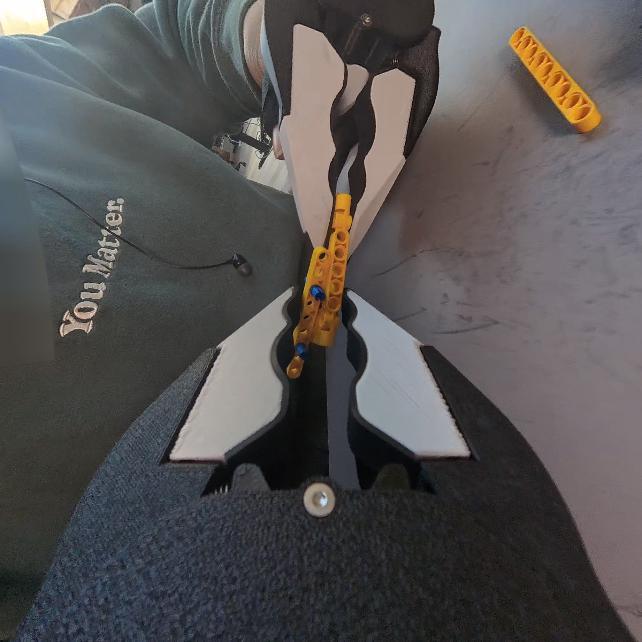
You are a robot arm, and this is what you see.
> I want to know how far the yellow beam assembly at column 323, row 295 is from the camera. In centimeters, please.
12.5
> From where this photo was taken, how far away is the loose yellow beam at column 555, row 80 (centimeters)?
11.9
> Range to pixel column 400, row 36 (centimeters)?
13.6
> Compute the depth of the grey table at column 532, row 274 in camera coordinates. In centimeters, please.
11.7
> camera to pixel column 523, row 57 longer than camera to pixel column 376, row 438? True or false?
true
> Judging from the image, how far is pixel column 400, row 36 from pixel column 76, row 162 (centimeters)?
25.4
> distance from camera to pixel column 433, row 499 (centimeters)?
5.2
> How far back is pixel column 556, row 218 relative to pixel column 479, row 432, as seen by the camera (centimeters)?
4.6
